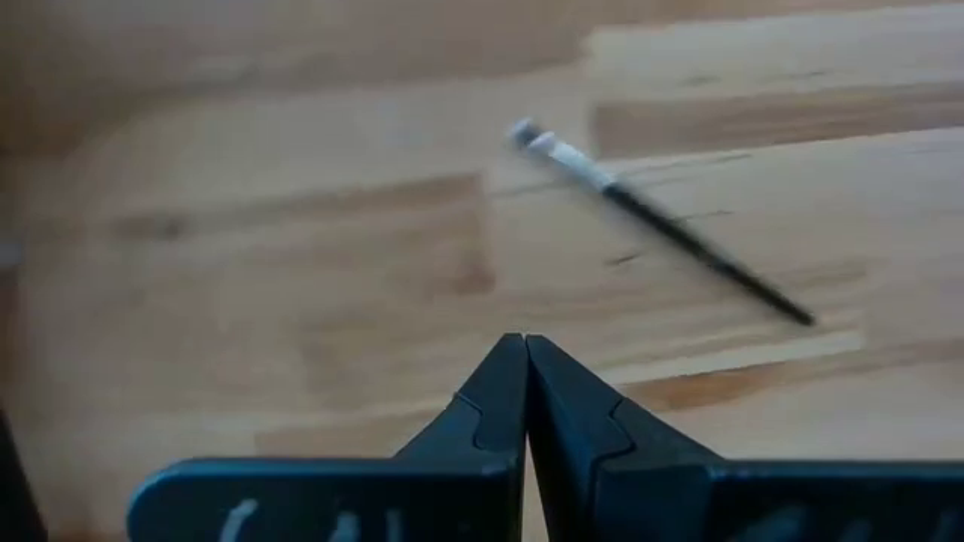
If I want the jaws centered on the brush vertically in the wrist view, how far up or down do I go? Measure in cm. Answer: up: 1.4
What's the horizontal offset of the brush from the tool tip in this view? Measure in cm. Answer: right: 4.9
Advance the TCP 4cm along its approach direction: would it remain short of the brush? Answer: Yes
